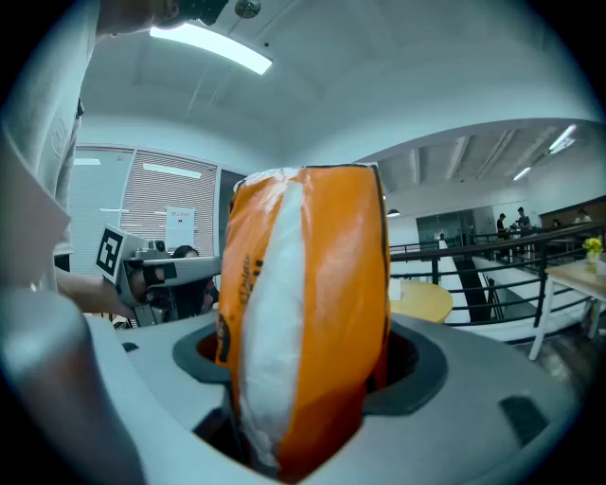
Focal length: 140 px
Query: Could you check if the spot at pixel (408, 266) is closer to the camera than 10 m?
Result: Yep
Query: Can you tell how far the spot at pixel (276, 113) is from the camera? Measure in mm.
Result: 2108 mm
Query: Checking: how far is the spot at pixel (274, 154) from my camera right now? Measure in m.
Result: 2.371 m
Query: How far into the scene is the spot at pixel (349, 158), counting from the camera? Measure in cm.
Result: 156.6 cm
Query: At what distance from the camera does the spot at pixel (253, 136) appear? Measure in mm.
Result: 2089 mm
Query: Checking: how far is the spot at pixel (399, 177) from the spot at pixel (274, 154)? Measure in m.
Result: 4.375 m
